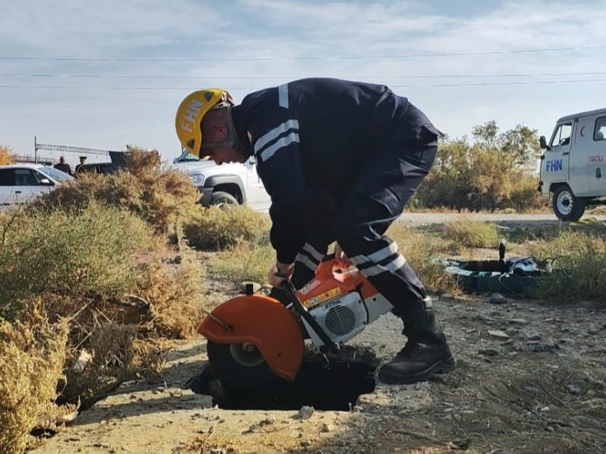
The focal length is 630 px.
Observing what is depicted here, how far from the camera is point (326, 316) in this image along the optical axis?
3277 mm

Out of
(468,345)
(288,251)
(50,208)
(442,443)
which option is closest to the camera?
(442,443)

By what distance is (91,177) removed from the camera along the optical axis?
353 inches

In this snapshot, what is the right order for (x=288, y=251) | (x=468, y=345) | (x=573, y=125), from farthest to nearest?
(x=573, y=125) → (x=468, y=345) → (x=288, y=251)

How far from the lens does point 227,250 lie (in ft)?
26.3

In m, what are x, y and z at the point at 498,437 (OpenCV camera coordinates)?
(0.83, 0.90, 2.69)

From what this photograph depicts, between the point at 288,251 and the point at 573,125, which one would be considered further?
the point at 573,125

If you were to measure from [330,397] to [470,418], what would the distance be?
2.80ft

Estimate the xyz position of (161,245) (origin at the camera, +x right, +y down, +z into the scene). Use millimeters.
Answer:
(-1618, 216, 7138)

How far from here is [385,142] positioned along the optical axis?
125 inches

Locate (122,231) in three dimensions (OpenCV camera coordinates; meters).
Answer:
(-1.32, 0.04, 4.57)

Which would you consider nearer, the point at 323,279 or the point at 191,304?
the point at 323,279

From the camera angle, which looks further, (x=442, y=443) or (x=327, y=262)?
(x=327, y=262)

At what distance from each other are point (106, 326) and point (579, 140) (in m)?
12.5

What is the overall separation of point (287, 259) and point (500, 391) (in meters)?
1.31

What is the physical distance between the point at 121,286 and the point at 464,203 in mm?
23572

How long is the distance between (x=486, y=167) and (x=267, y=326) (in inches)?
967

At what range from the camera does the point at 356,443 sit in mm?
2607

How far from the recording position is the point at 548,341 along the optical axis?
4211 mm

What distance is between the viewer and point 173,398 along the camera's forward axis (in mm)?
3243

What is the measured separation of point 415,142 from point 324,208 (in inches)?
22.6

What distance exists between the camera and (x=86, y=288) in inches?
151

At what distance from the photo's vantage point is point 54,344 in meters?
2.65
